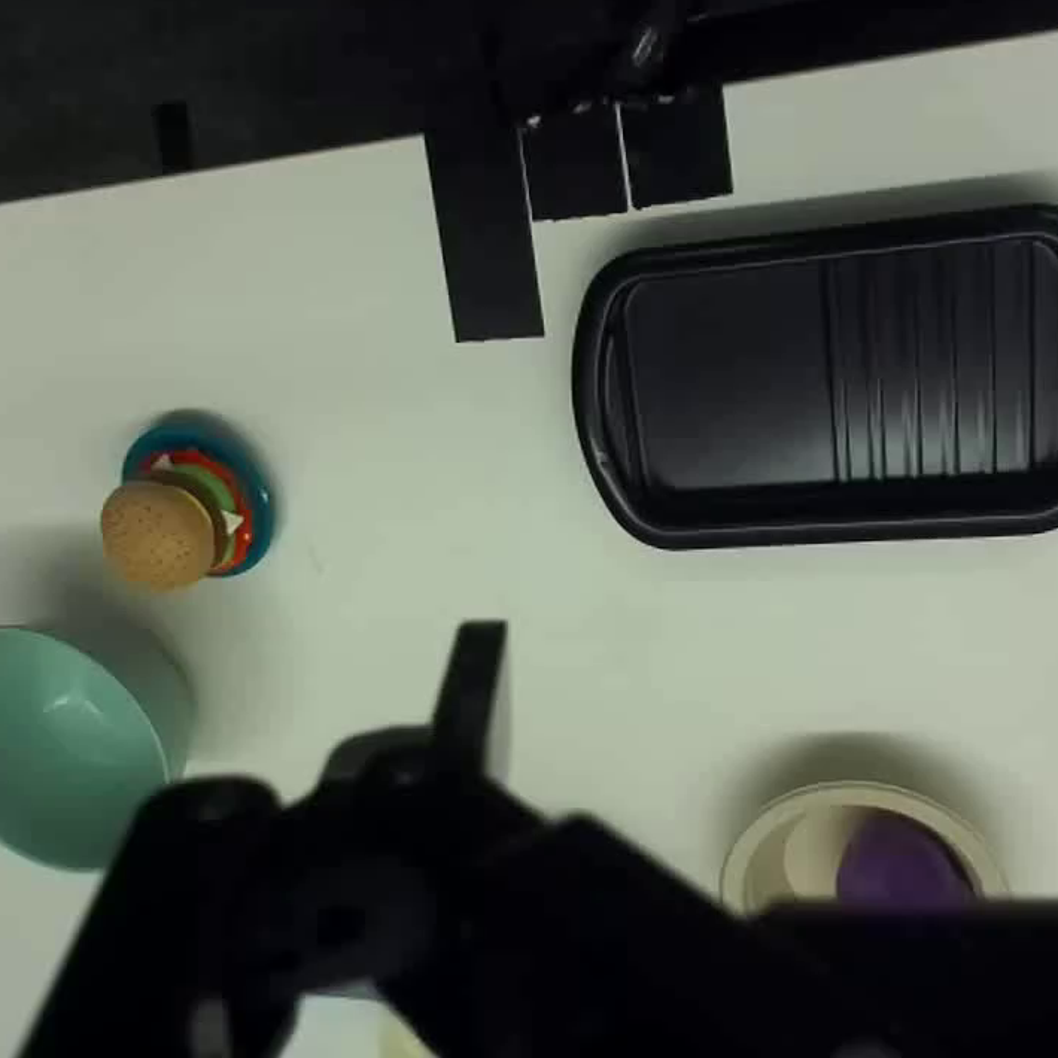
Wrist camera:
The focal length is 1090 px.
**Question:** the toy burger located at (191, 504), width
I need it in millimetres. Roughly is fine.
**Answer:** 87 mm

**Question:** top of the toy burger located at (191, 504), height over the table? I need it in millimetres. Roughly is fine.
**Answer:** 75 mm

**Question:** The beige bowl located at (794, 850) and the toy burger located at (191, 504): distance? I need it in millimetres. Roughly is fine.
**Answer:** 399 mm

